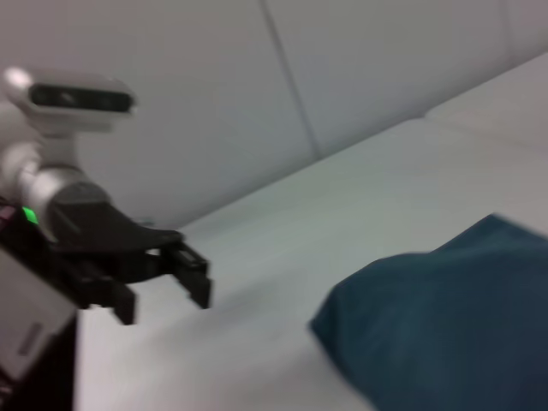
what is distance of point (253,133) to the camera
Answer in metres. 0.830 m.
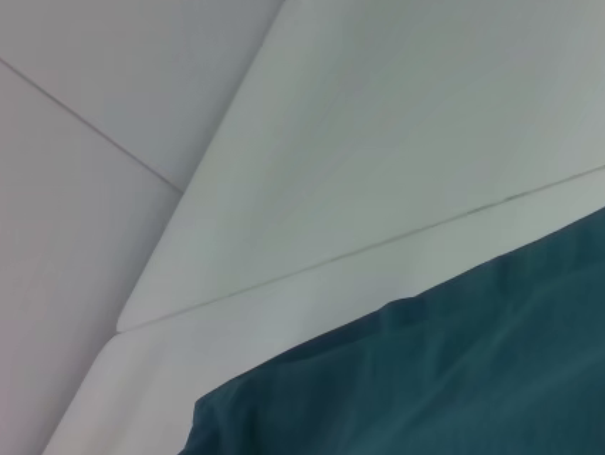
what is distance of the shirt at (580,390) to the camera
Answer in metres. 0.393 m.
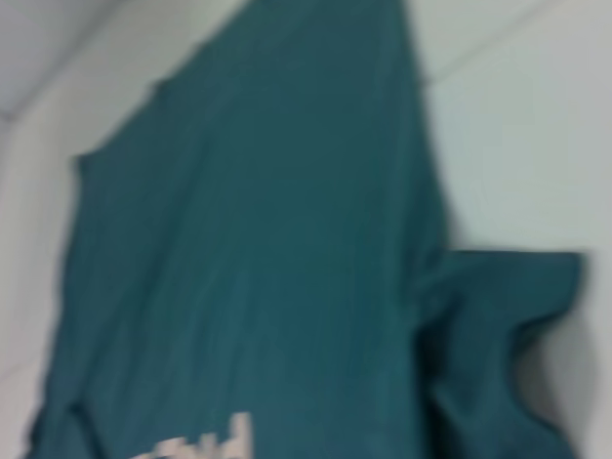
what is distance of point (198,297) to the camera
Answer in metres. 0.534 m.
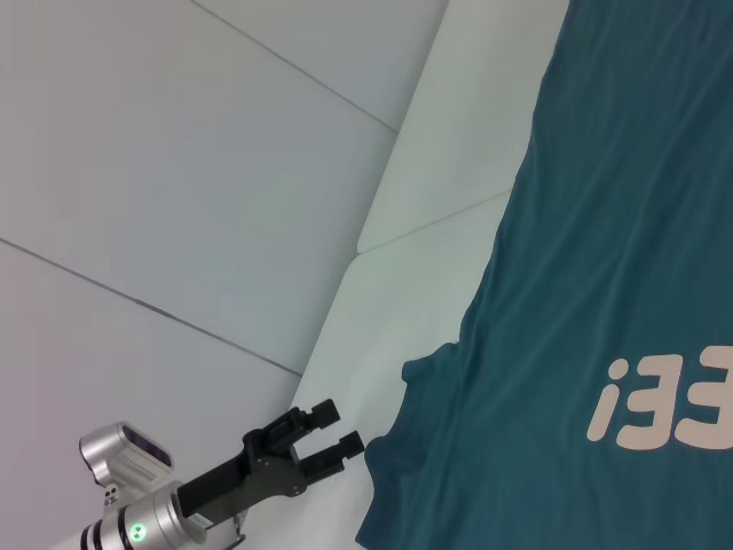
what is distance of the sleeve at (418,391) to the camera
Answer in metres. 0.599 m.
